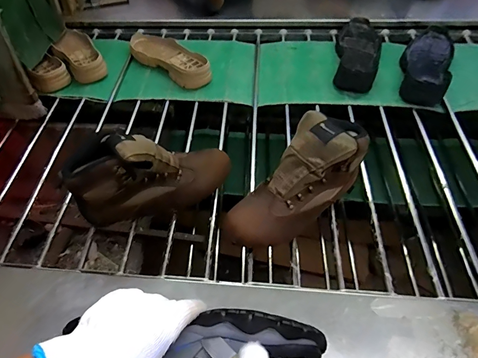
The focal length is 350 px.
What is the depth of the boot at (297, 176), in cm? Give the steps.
Opposite edges: (348, 120), (249, 247)
Actual span ≈ 25.4 cm
Span in pixels = √((348 - 249)² + (247 - 120)²) = 161 px
Depth = focal length × actual span / span in pixels = 350 × 25.4 / 161 = 55.2 cm
